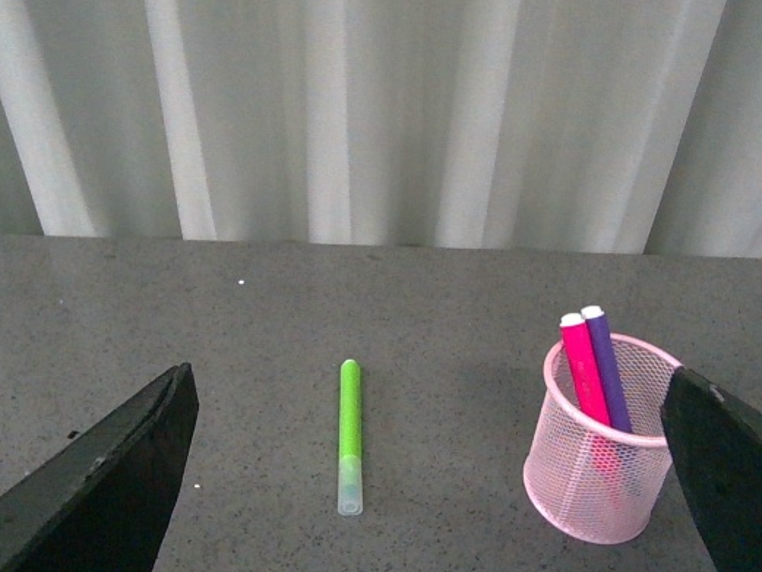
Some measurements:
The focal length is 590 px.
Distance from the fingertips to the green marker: 32.2 cm.
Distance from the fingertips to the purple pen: 25.6 cm.
